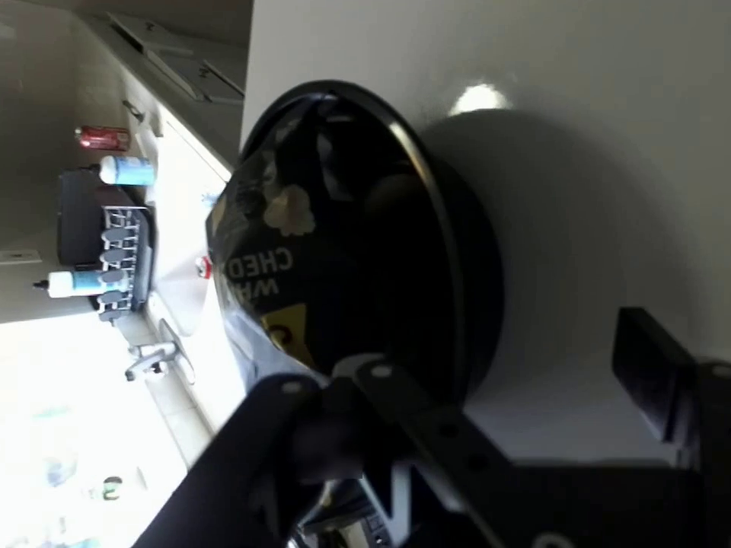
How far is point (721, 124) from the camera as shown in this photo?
16.9 cm

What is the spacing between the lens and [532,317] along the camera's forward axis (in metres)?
0.238

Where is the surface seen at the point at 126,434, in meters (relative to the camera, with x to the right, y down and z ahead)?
(-0.628, 0.423, 1.530)

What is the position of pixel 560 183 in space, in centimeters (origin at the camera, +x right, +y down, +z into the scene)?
(7.9, -3.7, 22.0)

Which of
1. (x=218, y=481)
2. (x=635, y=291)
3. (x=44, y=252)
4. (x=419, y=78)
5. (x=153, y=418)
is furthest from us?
(x=44, y=252)

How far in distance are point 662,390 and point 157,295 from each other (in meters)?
1.445

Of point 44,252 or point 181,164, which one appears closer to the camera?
point 181,164

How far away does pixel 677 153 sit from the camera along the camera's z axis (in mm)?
181

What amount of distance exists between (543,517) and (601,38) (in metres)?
0.187

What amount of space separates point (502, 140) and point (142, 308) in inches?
57.04

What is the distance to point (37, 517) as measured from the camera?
4.890 ft

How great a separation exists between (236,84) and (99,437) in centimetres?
104.5

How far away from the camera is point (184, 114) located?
1353mm

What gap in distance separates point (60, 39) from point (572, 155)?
2184 millimetres

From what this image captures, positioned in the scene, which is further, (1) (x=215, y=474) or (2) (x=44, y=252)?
(2) (x=44, y=252)

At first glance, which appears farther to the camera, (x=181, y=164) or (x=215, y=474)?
(x=181, y=164)

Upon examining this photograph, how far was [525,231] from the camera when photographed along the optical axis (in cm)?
23.7

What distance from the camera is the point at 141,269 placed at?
1471 mm

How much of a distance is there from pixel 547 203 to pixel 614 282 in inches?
1.71

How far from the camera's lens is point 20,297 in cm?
152.6

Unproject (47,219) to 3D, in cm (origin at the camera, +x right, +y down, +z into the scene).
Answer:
(-99.8, -17.2, 185.5)

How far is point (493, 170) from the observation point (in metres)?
0.248

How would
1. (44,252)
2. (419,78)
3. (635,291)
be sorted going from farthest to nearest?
(44,252), (419,78), (635,291)
